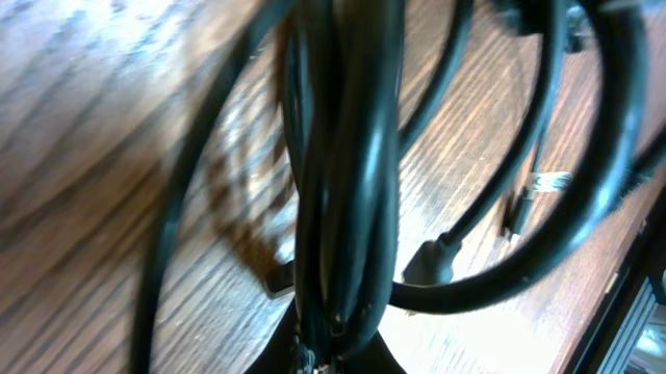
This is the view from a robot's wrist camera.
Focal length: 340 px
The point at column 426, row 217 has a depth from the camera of 163 millimetres.
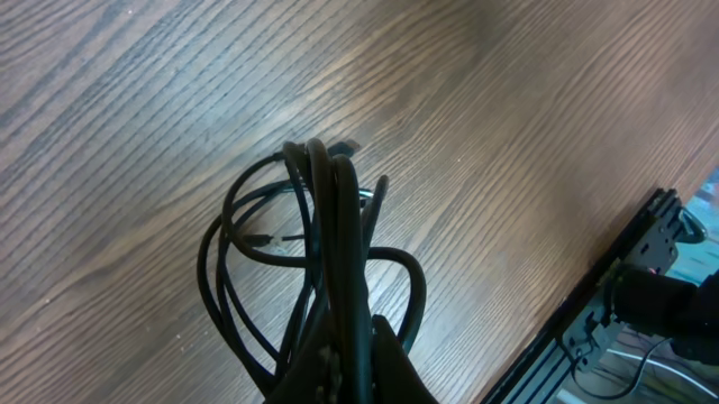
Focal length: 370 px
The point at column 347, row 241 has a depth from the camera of 82 millimetres.
